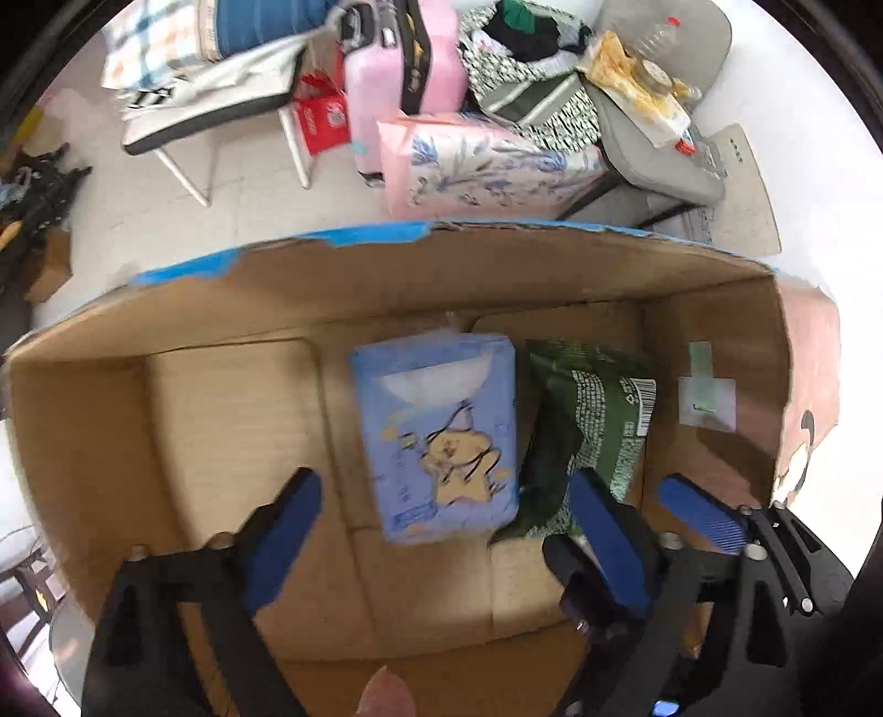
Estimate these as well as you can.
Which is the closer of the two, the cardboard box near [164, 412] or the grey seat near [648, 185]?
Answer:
The cardboard box
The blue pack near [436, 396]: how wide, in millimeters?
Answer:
67 millimeters
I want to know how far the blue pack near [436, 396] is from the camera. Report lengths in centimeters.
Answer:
14.5 centimeters
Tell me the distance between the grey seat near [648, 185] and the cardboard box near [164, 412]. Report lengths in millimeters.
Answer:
837 millimeters
